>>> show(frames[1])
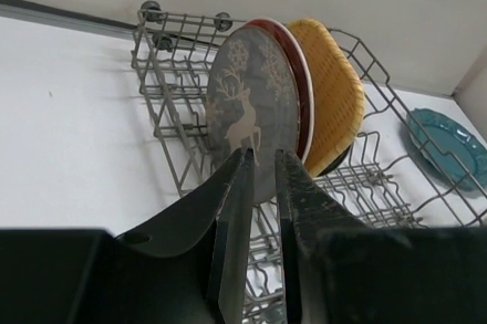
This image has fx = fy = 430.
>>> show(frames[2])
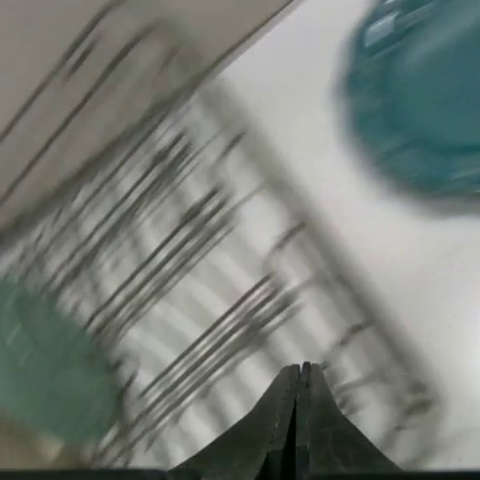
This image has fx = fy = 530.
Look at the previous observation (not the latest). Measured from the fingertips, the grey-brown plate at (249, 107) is 35.2 centimeters away.
